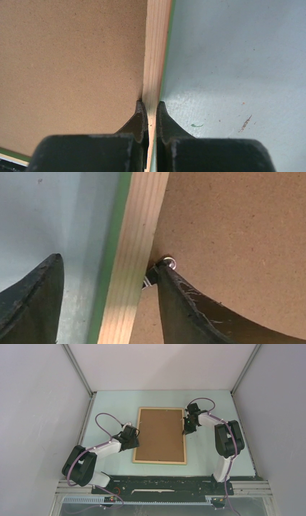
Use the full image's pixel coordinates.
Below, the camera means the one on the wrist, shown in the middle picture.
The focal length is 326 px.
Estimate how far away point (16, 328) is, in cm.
8.4
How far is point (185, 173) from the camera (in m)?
0.148
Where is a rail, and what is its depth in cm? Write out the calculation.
Pixel: (151, 188)
Edges: (109, 228), (152, 238)
Size in the image = √((152 - 109)² + (238 - 228)²) = 44 px
Actual size ≈ 2.0 cm
Depth = focal length × actual size / size in the image = 326 × 2.0 / 44 = 14.8 cm
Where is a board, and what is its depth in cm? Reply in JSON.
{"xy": [304, 188], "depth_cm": 16.1}
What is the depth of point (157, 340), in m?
0.173
